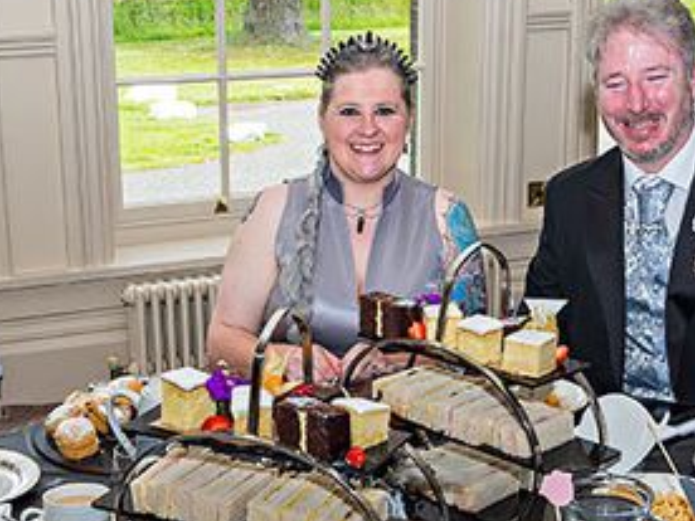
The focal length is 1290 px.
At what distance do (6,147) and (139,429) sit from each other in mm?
2970

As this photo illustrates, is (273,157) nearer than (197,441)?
No

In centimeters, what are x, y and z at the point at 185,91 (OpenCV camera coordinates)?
(-64, -66, 510)

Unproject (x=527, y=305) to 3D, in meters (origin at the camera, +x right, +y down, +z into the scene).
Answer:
(0.30, 0.08, 2.24)

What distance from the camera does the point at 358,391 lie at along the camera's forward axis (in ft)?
6.96

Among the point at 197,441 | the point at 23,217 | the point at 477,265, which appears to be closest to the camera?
the point at 197,441

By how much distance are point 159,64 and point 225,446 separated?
3.52 meters

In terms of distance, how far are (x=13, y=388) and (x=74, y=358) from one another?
0.83 feet

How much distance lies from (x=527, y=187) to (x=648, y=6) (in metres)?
2.75

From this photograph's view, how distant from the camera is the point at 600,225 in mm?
2873

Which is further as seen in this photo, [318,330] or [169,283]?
[169,283]

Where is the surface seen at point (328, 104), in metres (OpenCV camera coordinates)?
(-0.05, -0.35, 2.93)

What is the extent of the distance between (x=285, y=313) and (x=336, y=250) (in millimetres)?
1221

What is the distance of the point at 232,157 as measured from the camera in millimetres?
5217

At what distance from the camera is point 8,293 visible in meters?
4.67

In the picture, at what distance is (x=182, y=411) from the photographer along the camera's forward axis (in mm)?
1799

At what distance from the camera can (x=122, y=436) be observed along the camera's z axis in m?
2.27

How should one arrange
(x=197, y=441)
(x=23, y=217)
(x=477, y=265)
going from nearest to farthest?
(x=197, y=441)
(x=477, y=265)
(x=23, y=217)

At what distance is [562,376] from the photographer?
194 cm

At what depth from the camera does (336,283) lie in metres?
2.96

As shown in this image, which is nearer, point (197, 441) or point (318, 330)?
point (197, 441)

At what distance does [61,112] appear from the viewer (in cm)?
465

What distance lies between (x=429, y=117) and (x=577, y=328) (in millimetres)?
2768
